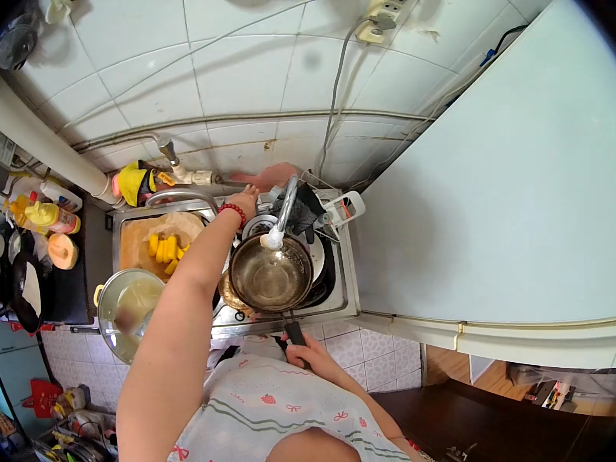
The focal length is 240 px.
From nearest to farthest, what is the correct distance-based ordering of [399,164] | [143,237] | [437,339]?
[437,339] → [143,237] → [399,164]

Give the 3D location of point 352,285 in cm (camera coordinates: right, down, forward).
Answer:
(13.9, 16.8, 70.8)

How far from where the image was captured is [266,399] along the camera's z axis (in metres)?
0.23

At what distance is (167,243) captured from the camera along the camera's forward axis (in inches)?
22.64

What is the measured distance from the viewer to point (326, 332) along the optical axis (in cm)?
140.6

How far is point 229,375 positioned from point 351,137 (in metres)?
0.78

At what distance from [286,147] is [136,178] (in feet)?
1.64

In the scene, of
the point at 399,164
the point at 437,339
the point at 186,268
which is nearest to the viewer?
the point at 186,268

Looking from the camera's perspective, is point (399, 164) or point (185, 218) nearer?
point (185, 218)

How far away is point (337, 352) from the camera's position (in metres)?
1.41

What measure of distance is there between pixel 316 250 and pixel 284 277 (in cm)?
19.0

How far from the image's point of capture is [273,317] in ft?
2.08

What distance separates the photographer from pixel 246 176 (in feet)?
2.86

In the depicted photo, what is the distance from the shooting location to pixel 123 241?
57.3 cm

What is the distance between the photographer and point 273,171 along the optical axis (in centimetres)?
85.2

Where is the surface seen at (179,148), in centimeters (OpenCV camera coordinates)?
(-39.1, -25.7, 61.7)

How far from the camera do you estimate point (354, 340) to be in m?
1.44

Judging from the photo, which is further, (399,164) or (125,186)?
(399,164)

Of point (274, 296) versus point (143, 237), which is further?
point (143, 237)

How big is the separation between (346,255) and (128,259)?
0.68m

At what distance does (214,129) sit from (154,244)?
0.37 metres

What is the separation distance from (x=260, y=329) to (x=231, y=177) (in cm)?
58.4

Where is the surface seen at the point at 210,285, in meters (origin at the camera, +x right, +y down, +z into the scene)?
(-0.153, 0.085, 0.343)
